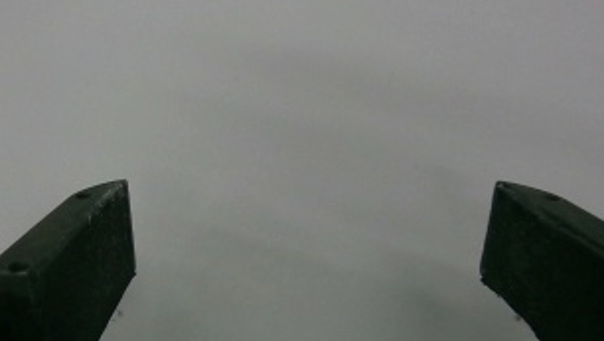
The spot at pixel (x=362, y=198) is how far from the camera?

~0.128 meters

Tell me if the spot at pixel (x=178, y=121) is nearer to the camera than 0.06 meters.

No

In terms of distance to the camera, which is greater: the spot at pixel (x=389, y=340) or the spot at pixel (x=482, y=150)?

The spot at pixel (x=482, y=150)

depth from camera for the spot at pixel (x=476, y=312)

~0.115 meters

